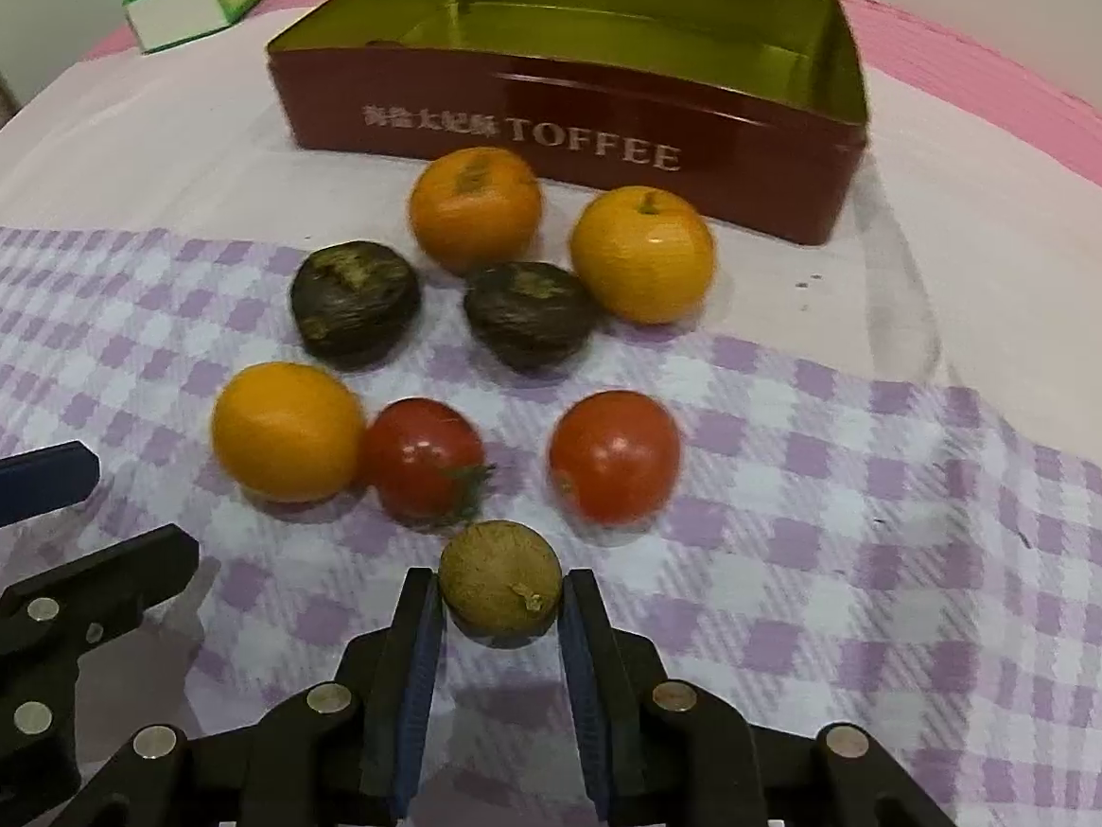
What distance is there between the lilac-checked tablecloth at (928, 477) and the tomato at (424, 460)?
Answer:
139 millimetres
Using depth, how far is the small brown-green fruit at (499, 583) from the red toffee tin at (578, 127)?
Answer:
152 millimetres
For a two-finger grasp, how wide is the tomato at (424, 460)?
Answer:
30 millimetres
